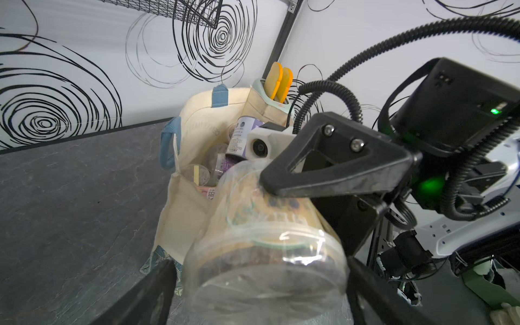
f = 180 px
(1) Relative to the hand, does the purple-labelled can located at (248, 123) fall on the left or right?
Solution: Left.
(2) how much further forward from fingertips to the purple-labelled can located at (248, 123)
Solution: 29.9 cm.
